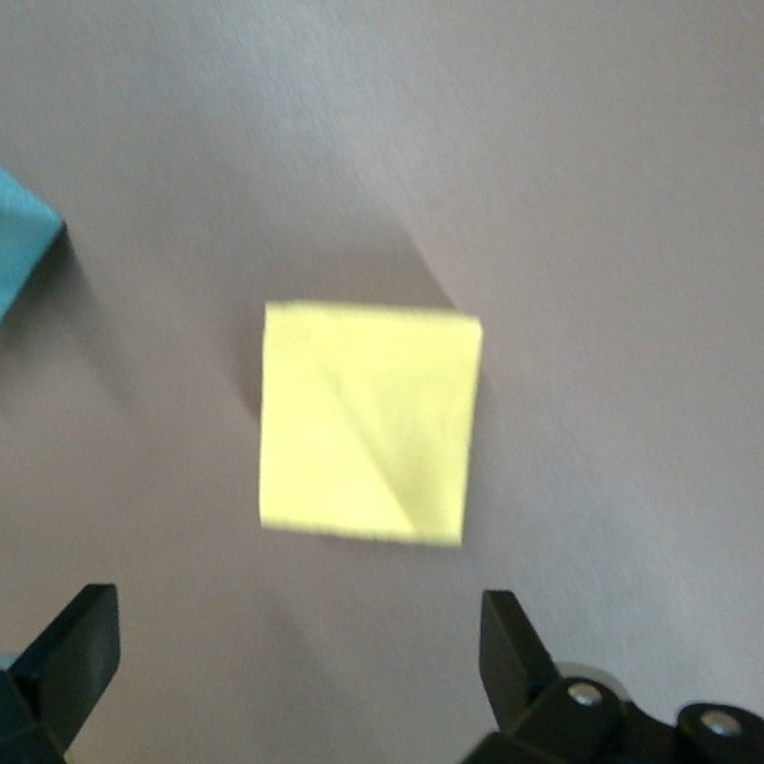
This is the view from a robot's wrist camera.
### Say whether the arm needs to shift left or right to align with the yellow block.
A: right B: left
A

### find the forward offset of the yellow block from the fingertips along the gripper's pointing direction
17 mm

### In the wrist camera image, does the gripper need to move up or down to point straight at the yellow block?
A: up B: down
A

